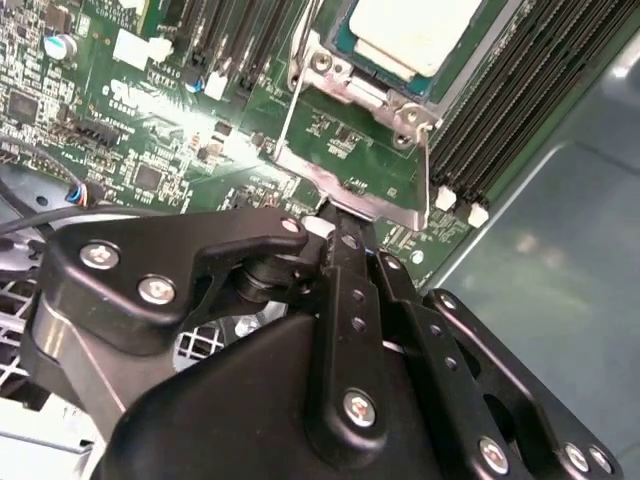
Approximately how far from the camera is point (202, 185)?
0.646 ft

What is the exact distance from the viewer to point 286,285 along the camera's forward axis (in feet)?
0.37

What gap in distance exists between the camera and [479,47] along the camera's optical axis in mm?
167

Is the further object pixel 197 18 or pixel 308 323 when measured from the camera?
pixel 197 18

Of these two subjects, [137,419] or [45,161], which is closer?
[137,419]

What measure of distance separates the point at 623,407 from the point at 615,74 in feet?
0.46

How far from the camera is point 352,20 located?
0.15 meters

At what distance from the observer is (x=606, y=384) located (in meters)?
0.13

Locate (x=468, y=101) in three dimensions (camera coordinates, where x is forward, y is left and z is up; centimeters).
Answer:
(17.9, -6.8, 6.2)

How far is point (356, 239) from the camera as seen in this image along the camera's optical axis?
0.13 m

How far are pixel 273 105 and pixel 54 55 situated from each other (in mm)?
88

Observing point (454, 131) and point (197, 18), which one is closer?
point (197, 18)

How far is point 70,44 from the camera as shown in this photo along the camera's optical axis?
0.16 meters

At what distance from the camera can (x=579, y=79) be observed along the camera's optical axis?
17.7 centimetres

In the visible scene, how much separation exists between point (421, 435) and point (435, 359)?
0.65 inches

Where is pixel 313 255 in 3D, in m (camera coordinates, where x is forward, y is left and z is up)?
(0.118, 0.001, -0.005)

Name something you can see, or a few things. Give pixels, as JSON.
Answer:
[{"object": "raised cpu cover", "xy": [400, 207]}]

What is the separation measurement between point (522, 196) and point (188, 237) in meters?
0.17
